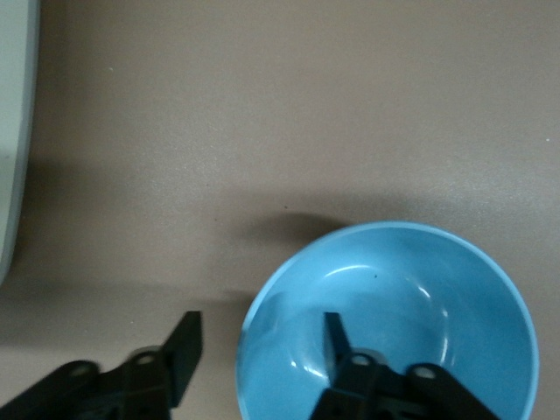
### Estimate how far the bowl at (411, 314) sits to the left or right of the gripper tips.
Right 8.5 cm.

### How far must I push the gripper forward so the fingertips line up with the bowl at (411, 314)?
3.2 cm.

